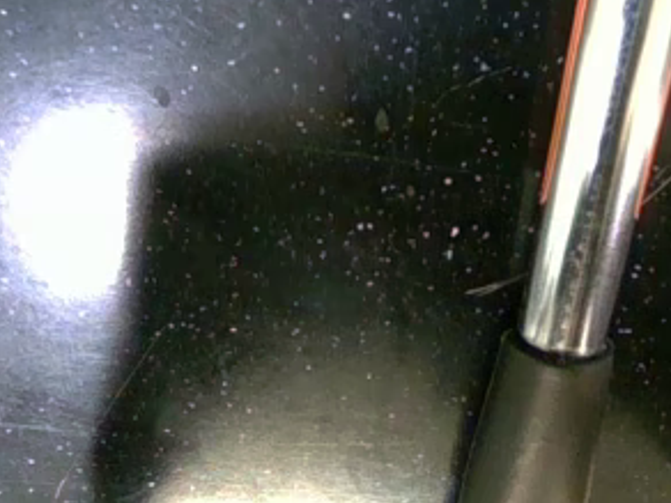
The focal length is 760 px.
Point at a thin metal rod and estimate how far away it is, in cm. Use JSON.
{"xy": [577, 295], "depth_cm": 8.3}
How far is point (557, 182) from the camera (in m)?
0.080
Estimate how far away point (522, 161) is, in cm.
8.4
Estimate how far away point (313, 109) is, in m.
0.082
